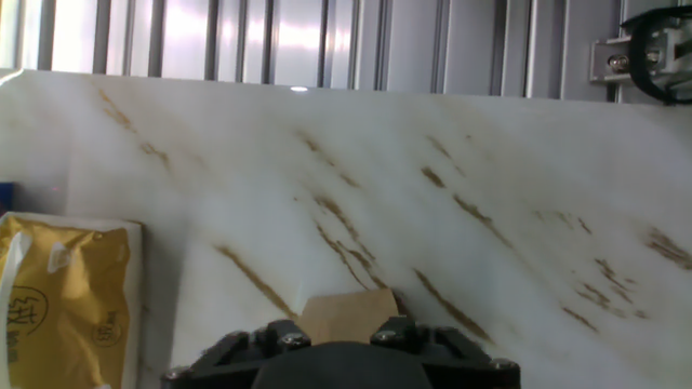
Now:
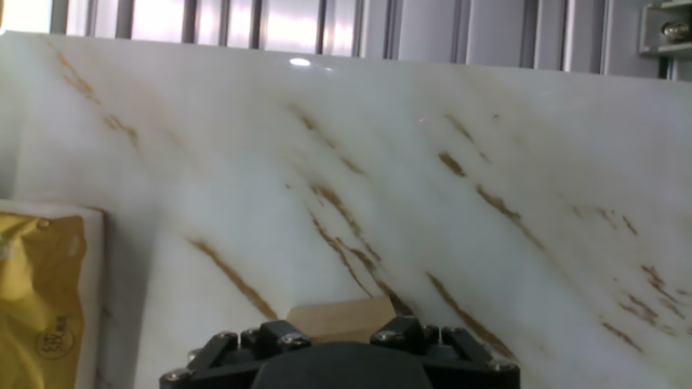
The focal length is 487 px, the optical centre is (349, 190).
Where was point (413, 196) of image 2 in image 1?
[401, 205]
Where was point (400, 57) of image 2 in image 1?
[388, 88]
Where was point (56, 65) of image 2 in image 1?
[98, 100]
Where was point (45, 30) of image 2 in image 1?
[89, 69]
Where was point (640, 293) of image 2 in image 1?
[594, 283]
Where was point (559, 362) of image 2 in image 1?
[527, 342]
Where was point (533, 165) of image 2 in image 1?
[502, 177]
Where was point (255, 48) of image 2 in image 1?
[266, 83]
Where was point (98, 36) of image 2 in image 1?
[133, 73]
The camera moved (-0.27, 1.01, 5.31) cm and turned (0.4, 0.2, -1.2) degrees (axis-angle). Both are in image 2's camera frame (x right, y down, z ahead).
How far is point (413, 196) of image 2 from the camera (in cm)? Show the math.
Match in image 1: (401, 205)
Lens distortion: small
Without the rotation = (401, 205) rotated by (-0.4, -0.2, 1.2) degrees = (399, 209)
Parallax in x = 399 - 413 = -14 px
Pixels from centre = 399 - 349 = 50 px
Depth = (focal length * move right - pixels from centre * move ahead) / parallax = (487 * (-0.27) - 50 * 5.31) / (-14) = (-131.49 - 265.5) / (-14) = -396.99 / (-14) = 28.4 cm
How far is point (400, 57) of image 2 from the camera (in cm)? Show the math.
Match in image 1: (388, 88)
Lens distortion: small
Without the rotation = (388, 88) rotated by (-0.4, -0.2, 1.2) degrees = (388, 92)
Parallax in y = 92 - 57 = 35 px
Pixels from centre = 92 - 190 = -98 px
Depth = (focal length * move down - pixels from centre * move ahead) / parallax = (487 * 1.01 - (-98) * 5.31) / 35 = (491.87 - (-520.38)) / 35 = 1012.25 / 35 = 28.9 cm
